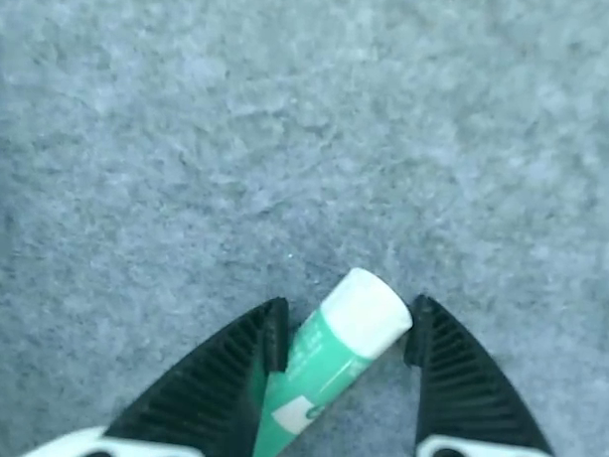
From where the picture was taken, the point at (400, 73) is about 103 mm away.
When the point at (540, 60) and the point at (339, 444) are compared by distance to the camera, the closer is the point at (540, 60).
The camera sees the point at (173, 31) at a depth of 106 mm.
The point at (14, 18) appears at a camera distance of 110 mm.
The point at (543, 72) sits 99 mm from the camera.
Along the camera's viewing axis, the point at (121, 287) is 128 mm out.
